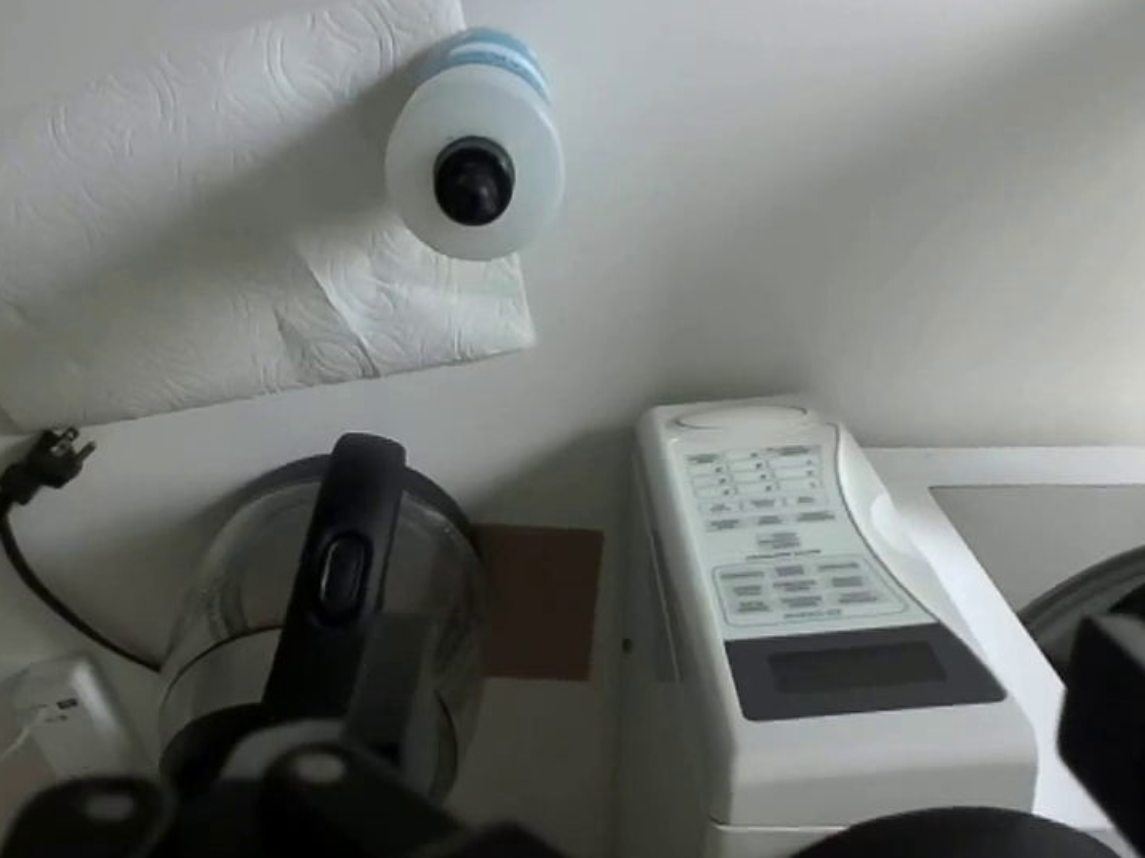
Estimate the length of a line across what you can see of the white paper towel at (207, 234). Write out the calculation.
Physical size ~ 16.9 cm
Edge pixels: (167, 57), (244, 395)
Size in the image = sqrt((244 - 167)**2 + (395 - 57)**2) = 347 px
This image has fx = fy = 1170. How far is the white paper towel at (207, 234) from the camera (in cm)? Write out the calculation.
Depth = focal length * physical size / size in the image = 1170 * 16.9 / 347 = 57.0 cm
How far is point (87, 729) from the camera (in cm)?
70.4
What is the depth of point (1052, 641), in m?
0.627
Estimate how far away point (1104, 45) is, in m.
0.544
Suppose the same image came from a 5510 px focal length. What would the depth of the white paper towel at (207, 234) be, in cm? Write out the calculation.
Depth = focal length * physical size / size in the image = 5510 * 16.9 / 347 = 268.4 cm
